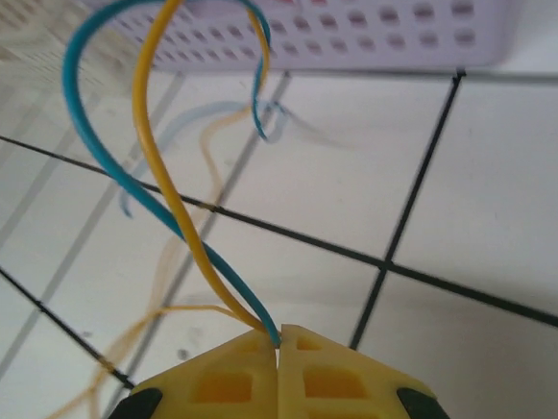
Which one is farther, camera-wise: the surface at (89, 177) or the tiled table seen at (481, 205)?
The surface at (89, 177) is deeper.
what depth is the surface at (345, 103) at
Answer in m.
Roughly 0.207 metres.
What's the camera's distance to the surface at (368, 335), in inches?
About 5.9 inches from the camera.
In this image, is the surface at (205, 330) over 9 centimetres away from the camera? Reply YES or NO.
YES.
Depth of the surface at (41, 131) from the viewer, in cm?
It's 35.9 centimetres away.
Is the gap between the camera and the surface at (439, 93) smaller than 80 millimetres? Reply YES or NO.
NO.
